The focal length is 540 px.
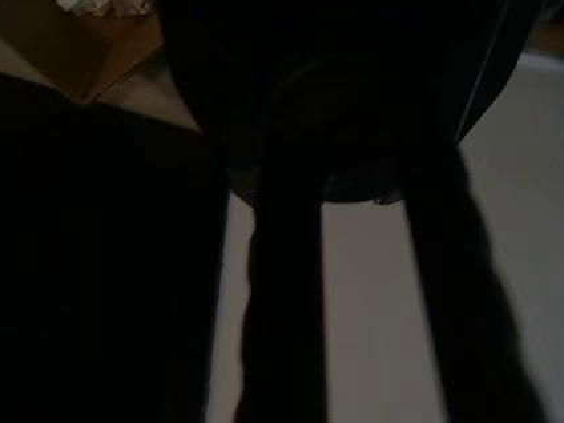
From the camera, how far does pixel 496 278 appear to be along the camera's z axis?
6.4 cm

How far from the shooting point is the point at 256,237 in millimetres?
66

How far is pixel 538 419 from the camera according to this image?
2.37 inches

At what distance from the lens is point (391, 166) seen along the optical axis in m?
0.07

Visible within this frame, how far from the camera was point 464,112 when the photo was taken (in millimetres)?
76

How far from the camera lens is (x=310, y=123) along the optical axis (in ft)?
0.22

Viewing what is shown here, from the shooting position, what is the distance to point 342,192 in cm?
7.2

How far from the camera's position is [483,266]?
2.49 inches
